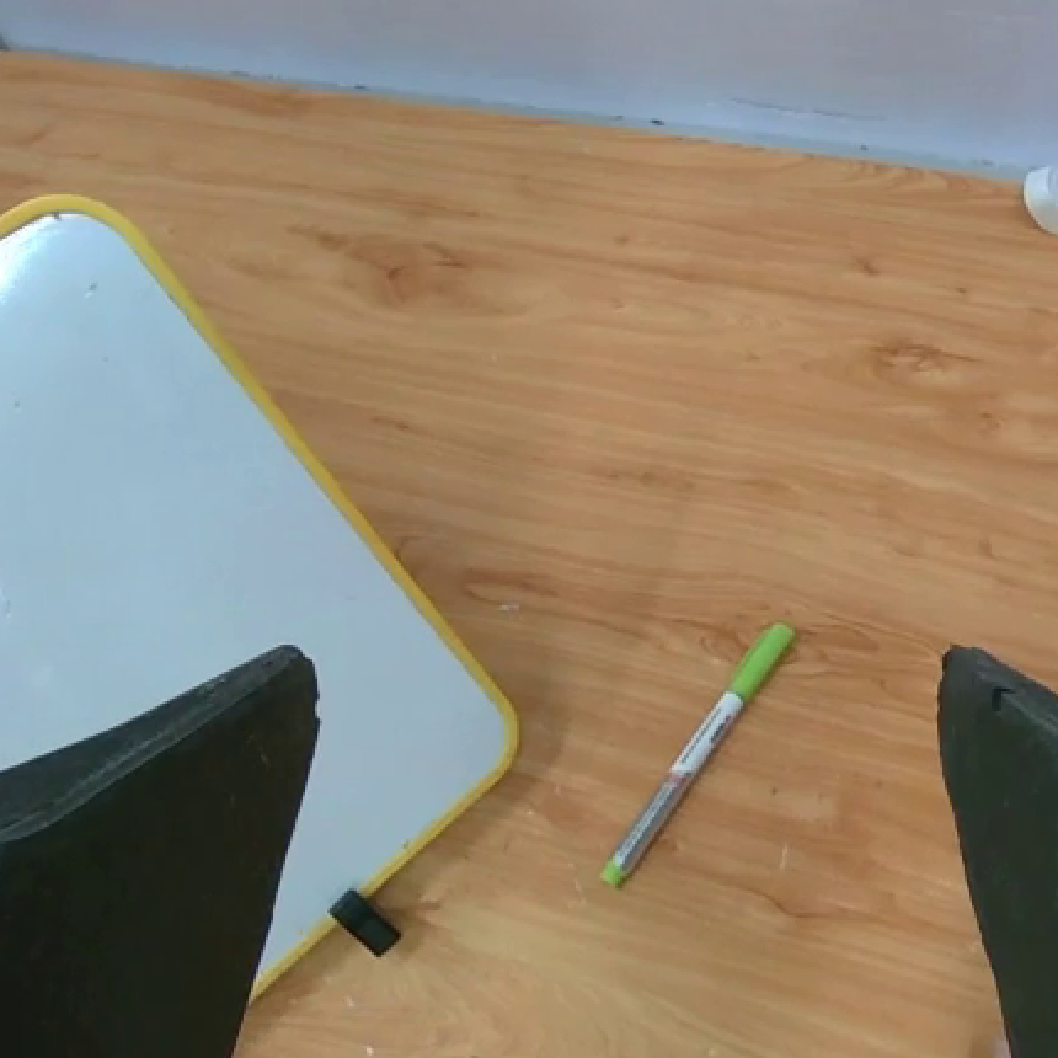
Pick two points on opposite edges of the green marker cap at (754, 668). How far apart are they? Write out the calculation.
Actual size ≈ 3.9 cm
Edge pixels: (736, 695), (784, 626)
Size in the image = sqrt((784 - 736)^2 + (695 - 626)^2) = 84 px
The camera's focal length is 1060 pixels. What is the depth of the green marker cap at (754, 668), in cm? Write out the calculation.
Distance from the camera = focal length * actual size / size in the image = 1060 * 3.9 / 84 = 49.2 cm
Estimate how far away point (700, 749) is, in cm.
47.0
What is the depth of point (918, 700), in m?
0.483
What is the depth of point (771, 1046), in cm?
41.7
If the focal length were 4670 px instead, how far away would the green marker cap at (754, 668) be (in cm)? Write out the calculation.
Distance from the camera = focal length * actual size / size in the image = 4670 * 3.9 / 84 = 216.8 cm
